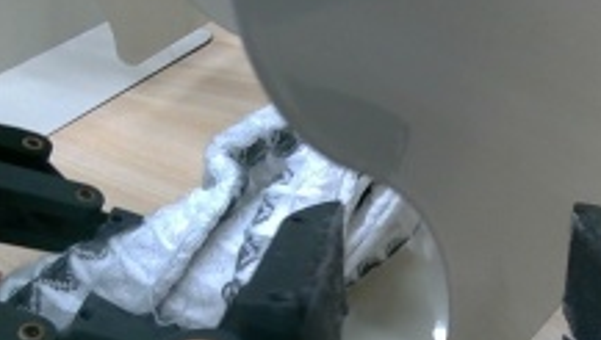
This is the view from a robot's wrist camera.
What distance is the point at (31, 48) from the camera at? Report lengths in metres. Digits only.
0.396
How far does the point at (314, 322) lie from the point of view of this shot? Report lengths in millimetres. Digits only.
75
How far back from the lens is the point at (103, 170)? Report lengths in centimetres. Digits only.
28.8
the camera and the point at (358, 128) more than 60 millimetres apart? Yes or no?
yes
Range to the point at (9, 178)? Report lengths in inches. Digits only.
6.7
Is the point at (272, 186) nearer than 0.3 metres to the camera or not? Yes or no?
yes
